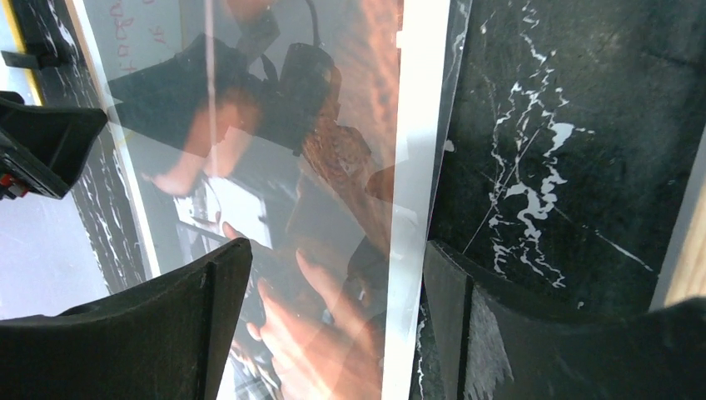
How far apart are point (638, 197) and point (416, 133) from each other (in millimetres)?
71

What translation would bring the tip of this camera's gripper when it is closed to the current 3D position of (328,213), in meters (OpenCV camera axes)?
(-0.005, -0.013, 0.029)

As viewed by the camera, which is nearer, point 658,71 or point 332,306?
point 658,71

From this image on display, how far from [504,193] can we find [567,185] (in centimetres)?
2.0

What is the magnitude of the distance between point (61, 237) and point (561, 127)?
0.650 metres

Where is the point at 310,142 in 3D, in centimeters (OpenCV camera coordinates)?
(-2.0, -2.9, 17.0)

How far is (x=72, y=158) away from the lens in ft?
0.898

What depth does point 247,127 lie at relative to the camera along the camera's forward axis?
19.5 cm

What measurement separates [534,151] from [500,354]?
0.069 metres

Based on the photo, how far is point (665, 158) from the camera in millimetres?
95

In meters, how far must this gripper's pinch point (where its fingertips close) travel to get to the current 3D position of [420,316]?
0.054

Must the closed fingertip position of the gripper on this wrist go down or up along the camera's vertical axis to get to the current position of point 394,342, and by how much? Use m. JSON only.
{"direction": "down", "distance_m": 0.052}

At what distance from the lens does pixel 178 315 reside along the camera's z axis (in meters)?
0.087

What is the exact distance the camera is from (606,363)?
0.048 metres

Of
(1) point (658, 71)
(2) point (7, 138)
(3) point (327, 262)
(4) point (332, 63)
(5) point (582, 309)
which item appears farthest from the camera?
(2) point (7, 138)

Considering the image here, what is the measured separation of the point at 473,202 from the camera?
0.134m

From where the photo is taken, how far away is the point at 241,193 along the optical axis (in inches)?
8.69

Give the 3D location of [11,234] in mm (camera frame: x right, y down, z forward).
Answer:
(-462, 42, 482)

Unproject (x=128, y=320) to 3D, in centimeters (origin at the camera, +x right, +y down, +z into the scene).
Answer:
(-4.3, 2.2, 6.8)

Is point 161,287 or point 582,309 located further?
point 582,309

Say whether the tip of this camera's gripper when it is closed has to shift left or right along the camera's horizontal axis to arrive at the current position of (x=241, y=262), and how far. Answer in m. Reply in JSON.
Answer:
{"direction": "left", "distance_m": 0.035}

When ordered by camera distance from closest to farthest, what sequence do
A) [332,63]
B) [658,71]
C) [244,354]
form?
[658,71], [332,63], [244,354]

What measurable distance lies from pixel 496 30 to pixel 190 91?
7.06 inches

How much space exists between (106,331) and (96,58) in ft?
1.008

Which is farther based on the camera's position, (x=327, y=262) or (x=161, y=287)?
(x=327, y=262)

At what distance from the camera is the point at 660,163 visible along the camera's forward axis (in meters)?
0.096

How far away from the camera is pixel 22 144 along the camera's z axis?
239mm
